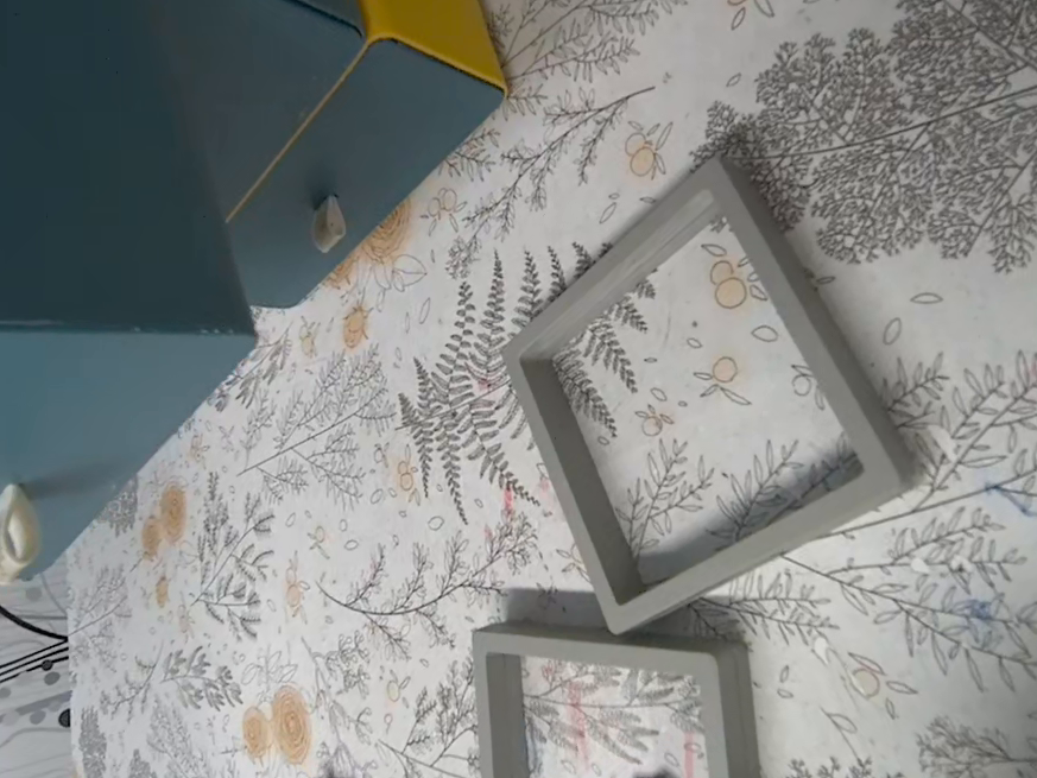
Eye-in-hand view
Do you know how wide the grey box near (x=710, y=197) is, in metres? Close to 0.110 metres.
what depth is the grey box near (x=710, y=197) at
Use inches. The grey box near (x=710, y=197) sits about 10.2 inches away.
